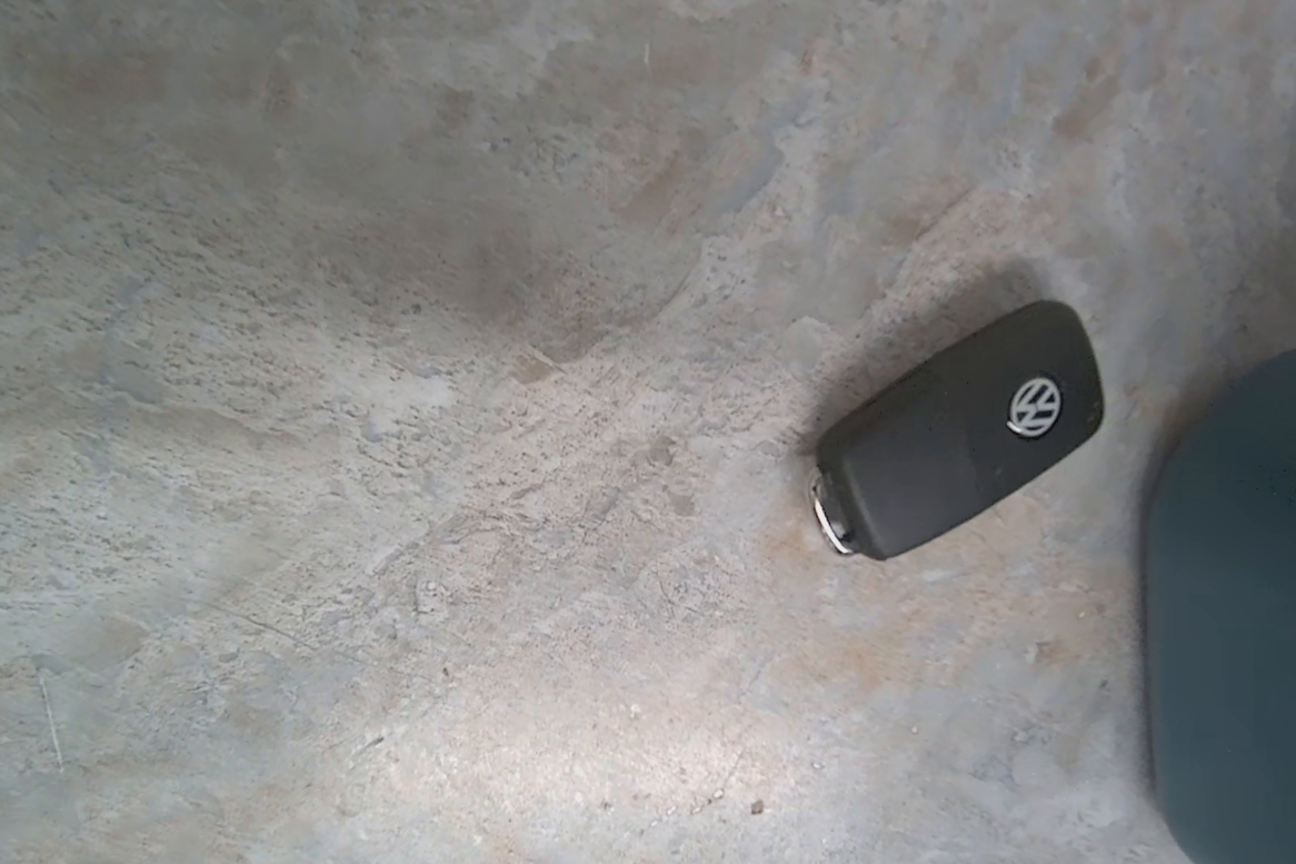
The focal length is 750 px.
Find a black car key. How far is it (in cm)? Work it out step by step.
Position in the image: (994, 408)
Endpoints: (819, 519), (1091, 351)
Size in pixels = √((1091 - 819)² + (519 - 351)²) = 320 px
Physical size ≈ 6.6 cm
Depth = focal length · physical size / size in pixels = 750 · 6.6 / 320 = 15.5 cm
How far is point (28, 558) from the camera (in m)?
0.155
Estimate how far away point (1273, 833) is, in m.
0.166
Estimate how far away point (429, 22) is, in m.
0.141
